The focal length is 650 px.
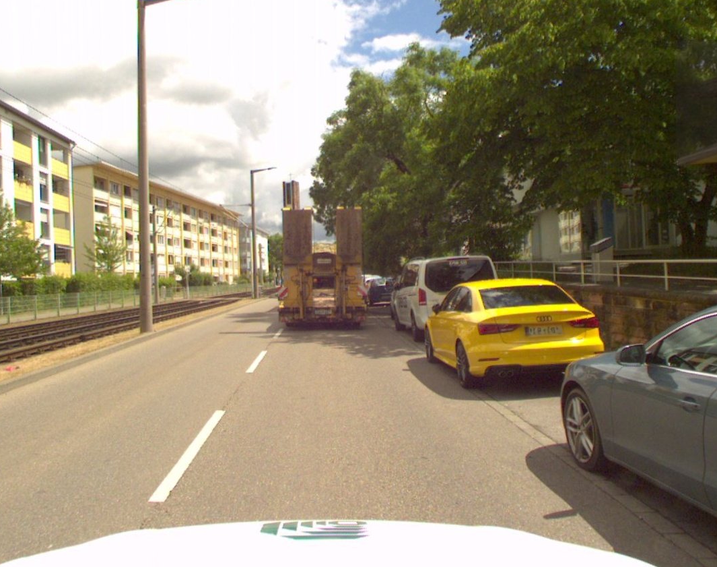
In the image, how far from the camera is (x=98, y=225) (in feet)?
235

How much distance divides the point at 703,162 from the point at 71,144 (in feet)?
168

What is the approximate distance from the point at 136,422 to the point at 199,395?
1636 millimetres

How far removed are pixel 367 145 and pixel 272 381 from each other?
1573 cm

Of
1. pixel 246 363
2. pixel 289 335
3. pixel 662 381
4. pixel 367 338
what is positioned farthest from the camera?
pixel 289 335

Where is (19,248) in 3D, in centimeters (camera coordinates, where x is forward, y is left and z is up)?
(3349, 1829, 183)

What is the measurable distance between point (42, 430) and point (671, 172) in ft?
60.9

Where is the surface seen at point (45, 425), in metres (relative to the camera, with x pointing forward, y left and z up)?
(6.67, 3.34, -1.48)

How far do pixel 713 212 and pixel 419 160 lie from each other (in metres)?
9.21

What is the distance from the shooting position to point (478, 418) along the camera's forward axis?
23.2ft

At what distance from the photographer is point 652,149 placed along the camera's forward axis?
1613 cm

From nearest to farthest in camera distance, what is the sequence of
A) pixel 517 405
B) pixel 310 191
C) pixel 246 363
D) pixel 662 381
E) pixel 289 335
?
pixel 662 381, pixel 517 405, pixel 246 363, pixel 289 335, pixel 310 191

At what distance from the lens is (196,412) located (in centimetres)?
728

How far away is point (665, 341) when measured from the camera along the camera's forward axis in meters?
4.40

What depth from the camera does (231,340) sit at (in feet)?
51.8

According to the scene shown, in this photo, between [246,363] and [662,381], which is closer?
[662,381]

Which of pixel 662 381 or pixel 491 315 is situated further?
pixel 491 315

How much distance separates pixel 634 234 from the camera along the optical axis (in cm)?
3035

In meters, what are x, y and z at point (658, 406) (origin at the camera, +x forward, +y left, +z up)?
(4.11, -1.78, -0.72)

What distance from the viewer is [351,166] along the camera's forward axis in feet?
78.3

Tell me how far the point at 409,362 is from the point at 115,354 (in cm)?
600

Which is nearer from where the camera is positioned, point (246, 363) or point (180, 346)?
point (246, 363)

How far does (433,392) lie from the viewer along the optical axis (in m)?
8.60
